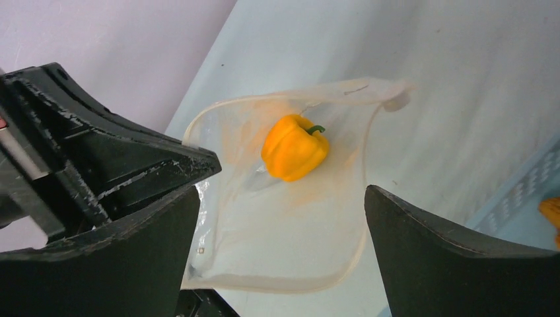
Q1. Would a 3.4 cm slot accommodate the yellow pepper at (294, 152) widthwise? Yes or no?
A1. No.

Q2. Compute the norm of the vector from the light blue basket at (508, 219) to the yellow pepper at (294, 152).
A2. Approximately 22.2 cm.

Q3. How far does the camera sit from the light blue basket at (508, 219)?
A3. Approximately 25.6 cm.

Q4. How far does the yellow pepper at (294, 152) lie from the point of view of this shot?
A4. Approximately 35.0 cm.

